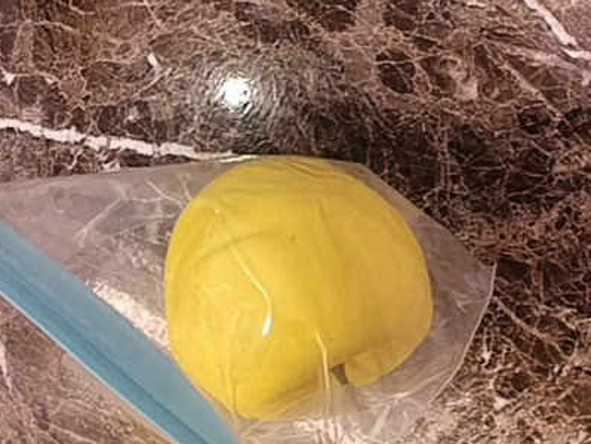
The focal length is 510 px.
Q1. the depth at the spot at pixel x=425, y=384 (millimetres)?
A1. 184

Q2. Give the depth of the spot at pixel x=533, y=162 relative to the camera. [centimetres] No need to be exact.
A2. 18

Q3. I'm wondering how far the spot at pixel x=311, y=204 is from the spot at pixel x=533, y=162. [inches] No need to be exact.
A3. 4

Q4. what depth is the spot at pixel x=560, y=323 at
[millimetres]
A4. 174

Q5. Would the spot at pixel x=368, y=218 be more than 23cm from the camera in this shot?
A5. nope

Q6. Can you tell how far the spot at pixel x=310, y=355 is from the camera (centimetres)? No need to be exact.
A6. 11

